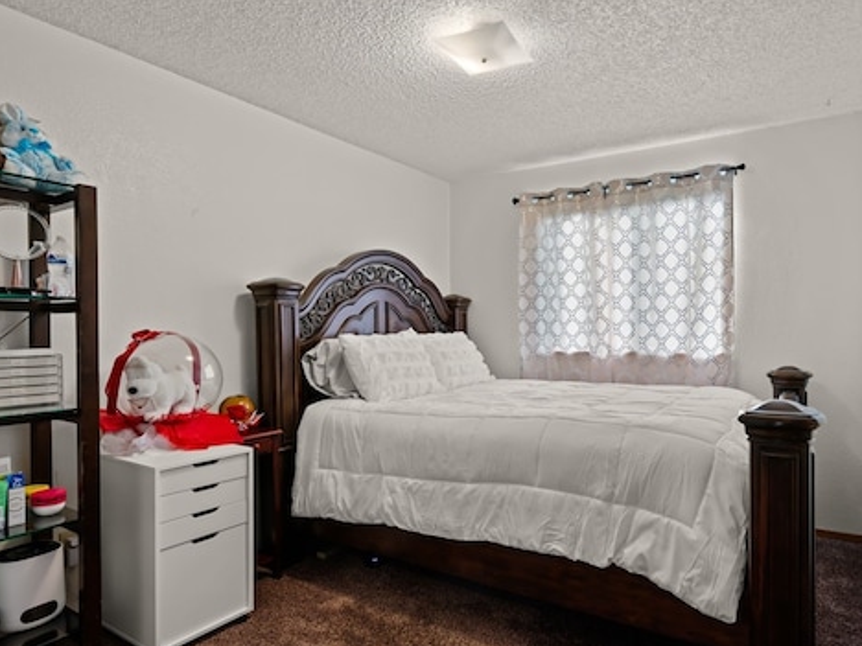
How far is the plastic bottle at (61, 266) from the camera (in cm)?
195.1
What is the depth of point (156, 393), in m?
2.195
